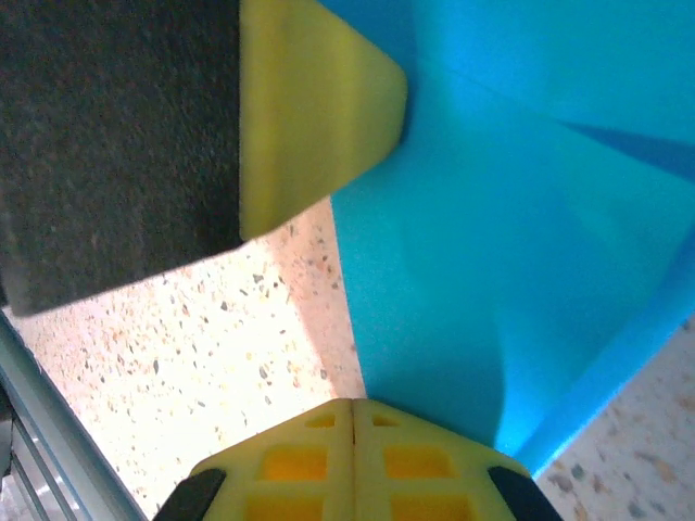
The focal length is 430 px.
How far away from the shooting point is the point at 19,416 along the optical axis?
10.22 inches

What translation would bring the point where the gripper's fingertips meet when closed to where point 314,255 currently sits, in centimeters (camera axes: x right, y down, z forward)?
(-1.0, -3.7, 0.8)

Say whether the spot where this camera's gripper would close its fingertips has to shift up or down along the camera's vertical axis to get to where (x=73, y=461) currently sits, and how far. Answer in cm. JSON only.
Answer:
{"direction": "down", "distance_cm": 6.8}

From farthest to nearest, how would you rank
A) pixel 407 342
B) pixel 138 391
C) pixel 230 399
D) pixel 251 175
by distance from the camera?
pixel 138 391
pixel 230 399
pixel 407 342
pixel 251 175

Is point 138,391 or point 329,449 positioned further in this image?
point 138,391

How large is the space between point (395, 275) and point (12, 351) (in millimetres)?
293

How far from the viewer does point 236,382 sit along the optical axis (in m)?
0.123

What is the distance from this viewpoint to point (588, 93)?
0.064 metres

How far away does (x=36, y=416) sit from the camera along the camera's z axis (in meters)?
0.243

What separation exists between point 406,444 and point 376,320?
1.04 inches

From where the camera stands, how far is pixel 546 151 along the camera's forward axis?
6.7cm

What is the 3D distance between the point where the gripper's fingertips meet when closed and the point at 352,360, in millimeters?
13

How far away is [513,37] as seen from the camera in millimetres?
69

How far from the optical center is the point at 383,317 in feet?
0.291

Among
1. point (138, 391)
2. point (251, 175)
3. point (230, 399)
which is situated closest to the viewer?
point (251, 175)

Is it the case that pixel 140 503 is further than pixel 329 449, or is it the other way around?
pixel 140 503

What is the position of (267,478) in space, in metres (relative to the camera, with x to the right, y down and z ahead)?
(-0.013, 0.035, 0.069)

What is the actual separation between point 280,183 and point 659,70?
0.055 metres

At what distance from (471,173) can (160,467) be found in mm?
151

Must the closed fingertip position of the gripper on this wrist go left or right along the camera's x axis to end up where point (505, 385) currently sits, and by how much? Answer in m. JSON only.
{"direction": "right", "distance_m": 0.026}

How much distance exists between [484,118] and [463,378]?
0.047m

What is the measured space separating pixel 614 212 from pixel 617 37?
0.082 feet

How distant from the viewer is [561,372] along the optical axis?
0.224ft

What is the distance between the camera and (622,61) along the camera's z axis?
0.061 m

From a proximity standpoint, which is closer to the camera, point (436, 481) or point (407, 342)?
point (436, 481)

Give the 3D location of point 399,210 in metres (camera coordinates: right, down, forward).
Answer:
(0.010, -0.011, 0.084)

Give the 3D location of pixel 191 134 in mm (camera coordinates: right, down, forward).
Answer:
(-20, -16, 53)
